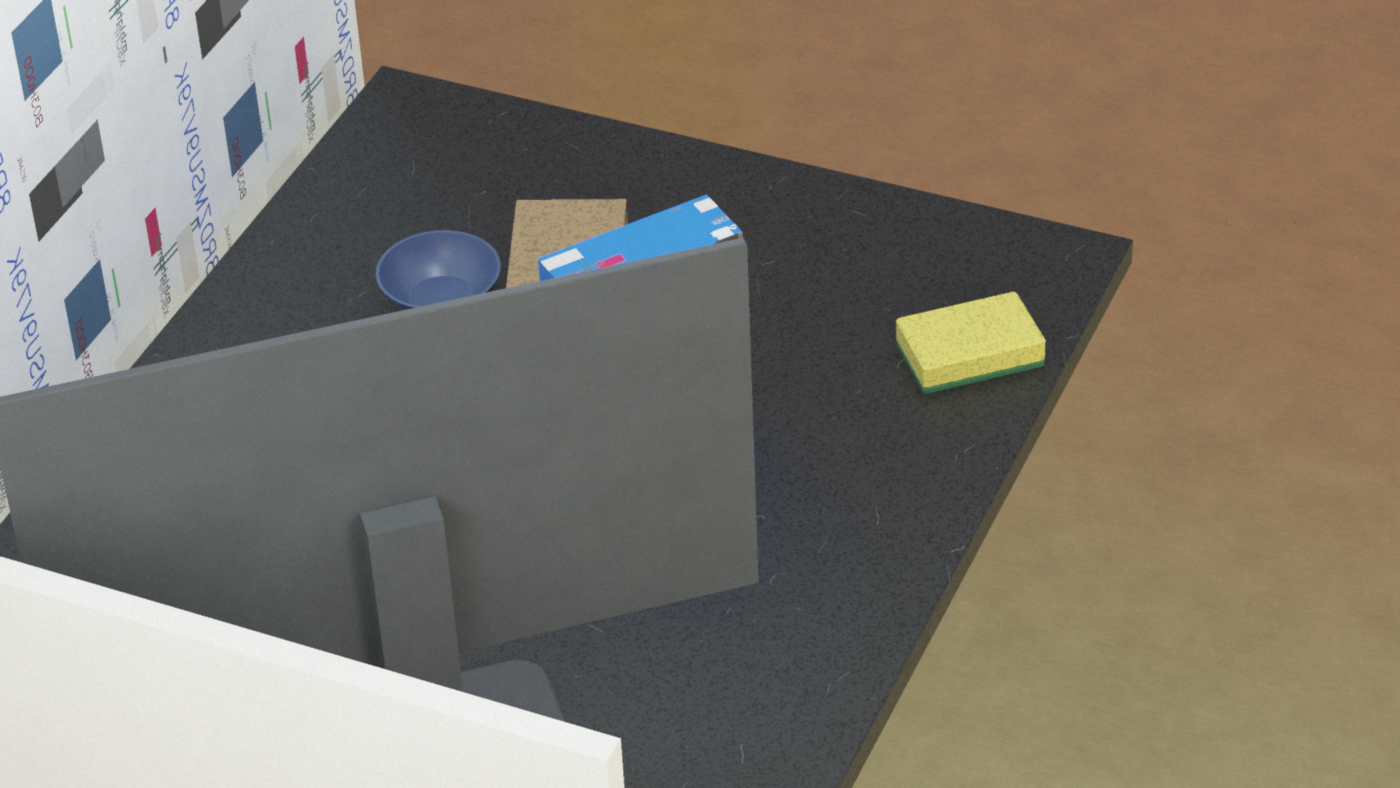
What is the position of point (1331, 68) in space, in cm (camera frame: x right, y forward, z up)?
(79.0, 443.2, 40.7)

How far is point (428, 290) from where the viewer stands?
314.0cm

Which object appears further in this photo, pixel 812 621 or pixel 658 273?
pixel 812 621

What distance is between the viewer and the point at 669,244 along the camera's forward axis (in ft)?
9.434

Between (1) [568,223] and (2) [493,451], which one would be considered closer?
(2) [493,451]

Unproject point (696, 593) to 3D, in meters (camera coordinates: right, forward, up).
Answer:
(-0.003, 2.667, -0.150)

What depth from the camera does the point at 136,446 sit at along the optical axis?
242.0 cm

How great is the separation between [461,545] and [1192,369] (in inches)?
63.85

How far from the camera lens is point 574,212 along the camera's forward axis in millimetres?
3142

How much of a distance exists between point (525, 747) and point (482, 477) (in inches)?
16.10

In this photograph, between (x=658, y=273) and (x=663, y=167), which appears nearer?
(x=658, y=273)

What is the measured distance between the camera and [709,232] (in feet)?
9.466

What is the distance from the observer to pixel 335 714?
7.258 ft

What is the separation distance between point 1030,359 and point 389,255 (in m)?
0.574

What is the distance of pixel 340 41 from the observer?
133.02 inches

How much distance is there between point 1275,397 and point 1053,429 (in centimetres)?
25.5

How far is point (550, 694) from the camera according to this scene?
2.750 meters
